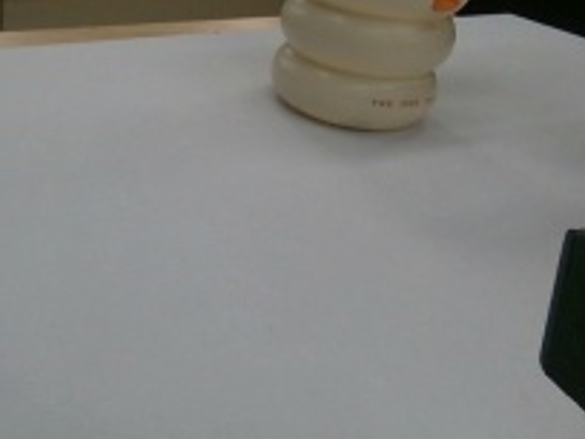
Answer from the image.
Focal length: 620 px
Which one is closer up, the cup at 371,30 or the point at 156,431?
Answer:
The point at 156,431.
Camera distance of the point at 21,70? A rough figure will do. Don't use digits.
Answer:
Thirty-eight centimetres.
From the point at 179,84, how far is the cup at 371,30? A rough figure will do. Don't use digits.
Answer:
Thirteen centimetres.
Please compare the point at 32,291 and the point at 566,67 and say which is nearer to the camera.
Answer:
The point at 32,291.
i need the depth for the point at 179,84
A rough figure will do. Don't use digits.
Answer:
Forty centimetres.
How far from the camera would you say the point at 577,334 is? A rough figure will do. Don't use digits.
Answer:
Ten centimetres.
How far is the point at 385,136 from where the picture was taken? A rough figure will do. Don't use digits.
Answer:
Thirty-nine centimetres.
